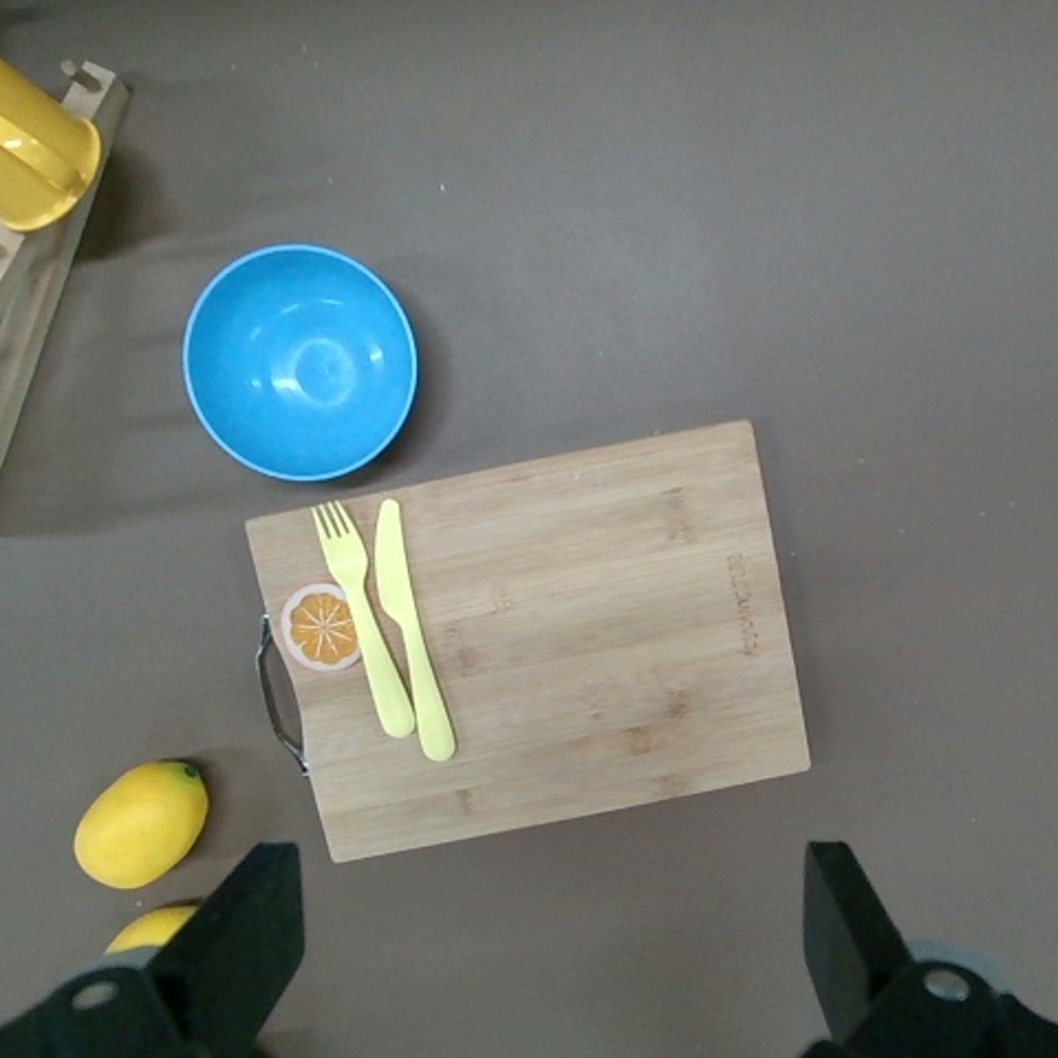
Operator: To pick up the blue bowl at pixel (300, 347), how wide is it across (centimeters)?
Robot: That'd be about 13.4 cm.
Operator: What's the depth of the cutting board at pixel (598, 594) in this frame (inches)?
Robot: Depth: 21.8 in.
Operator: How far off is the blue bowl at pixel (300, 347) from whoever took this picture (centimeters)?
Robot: Estimated at 53.0 cm.
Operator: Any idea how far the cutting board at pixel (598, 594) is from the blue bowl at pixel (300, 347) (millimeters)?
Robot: It comes to 243 mm.
